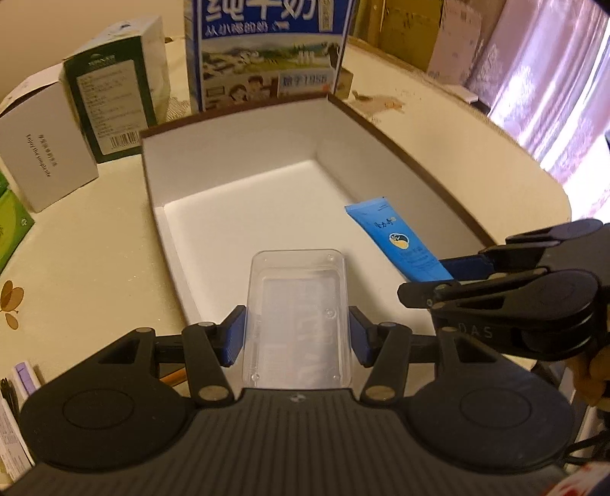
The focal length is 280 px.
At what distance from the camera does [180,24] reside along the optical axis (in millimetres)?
782

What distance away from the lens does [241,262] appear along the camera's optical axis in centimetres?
30.8

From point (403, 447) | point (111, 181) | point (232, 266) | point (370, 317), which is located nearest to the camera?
point (403, 447)

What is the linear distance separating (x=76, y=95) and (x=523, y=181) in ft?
2.949

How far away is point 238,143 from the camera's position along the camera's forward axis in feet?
1.096

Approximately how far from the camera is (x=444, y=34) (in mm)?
724

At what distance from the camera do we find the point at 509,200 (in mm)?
452

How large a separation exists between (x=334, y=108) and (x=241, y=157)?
0.451ft

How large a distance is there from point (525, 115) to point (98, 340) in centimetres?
187.8

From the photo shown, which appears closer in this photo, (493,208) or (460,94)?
(493,208)

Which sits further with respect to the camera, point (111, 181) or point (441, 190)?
point (111, 181)

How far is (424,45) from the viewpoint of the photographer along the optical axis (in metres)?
0.783

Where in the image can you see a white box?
[42,149]

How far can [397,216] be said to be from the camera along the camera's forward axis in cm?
23.2

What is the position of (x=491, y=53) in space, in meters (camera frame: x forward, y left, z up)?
(1.044, -1.090, 1.059)

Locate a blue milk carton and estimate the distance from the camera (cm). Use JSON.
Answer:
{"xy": [267, 50], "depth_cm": 31.3}

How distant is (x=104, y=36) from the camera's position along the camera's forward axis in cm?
28.6

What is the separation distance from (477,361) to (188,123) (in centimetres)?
31.9

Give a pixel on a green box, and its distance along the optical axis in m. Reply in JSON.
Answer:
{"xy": [114, 84], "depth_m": 0.298}

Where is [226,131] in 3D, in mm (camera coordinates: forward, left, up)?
(310, 83, 132)

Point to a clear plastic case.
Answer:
(297, 317)
